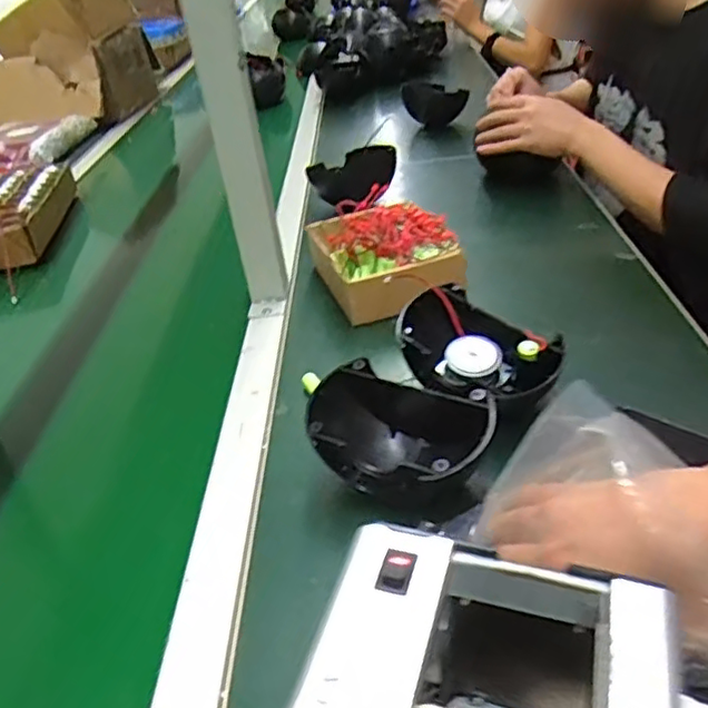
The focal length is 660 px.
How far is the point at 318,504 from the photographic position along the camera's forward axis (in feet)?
1.62

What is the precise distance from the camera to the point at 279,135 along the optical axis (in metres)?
1.52

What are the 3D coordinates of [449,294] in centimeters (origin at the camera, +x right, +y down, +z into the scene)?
(8.2, -5.1, 56.8)

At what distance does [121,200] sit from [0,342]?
81.2cm

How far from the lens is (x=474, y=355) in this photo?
54.5 centimetres

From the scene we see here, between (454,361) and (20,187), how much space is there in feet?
2.87

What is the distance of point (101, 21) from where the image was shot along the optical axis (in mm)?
1601

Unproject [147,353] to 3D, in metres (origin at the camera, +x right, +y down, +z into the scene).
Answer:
(-0.337, -0.001, 1.079)

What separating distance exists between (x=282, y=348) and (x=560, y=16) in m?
0.92

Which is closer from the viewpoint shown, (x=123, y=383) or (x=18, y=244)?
(x=18, y=244)

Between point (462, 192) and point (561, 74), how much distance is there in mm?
1333

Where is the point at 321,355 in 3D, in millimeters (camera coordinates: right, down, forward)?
(-33, 2, 663)

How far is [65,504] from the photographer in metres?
1.04

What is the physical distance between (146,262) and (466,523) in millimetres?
769

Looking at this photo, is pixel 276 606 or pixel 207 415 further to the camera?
pixel 207 415

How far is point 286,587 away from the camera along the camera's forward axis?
44.1 cm

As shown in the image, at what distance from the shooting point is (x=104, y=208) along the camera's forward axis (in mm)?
1626

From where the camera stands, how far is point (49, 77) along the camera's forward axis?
1562mm

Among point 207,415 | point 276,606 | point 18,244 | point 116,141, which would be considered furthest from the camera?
point 116,141

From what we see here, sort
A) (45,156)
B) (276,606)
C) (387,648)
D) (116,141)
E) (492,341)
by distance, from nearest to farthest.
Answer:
(387,648), (276,606), (492,341), (45,156), (116,141)

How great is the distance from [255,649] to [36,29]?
5.142 feet

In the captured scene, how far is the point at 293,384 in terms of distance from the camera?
63.3 centimetres

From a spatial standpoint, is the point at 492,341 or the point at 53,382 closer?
the point at 492,341
